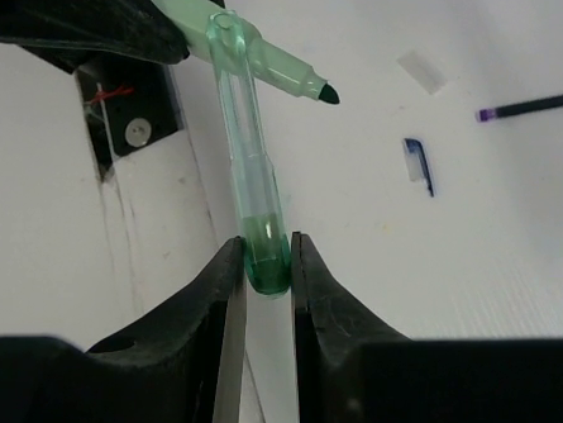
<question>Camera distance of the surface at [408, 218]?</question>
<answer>15.1 inches</answer>
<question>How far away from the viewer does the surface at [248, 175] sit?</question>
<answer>5.6 inches</answer>
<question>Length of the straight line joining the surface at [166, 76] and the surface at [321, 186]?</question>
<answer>7.8 inches</answer>
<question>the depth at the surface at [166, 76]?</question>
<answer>19.1 inches</answer>
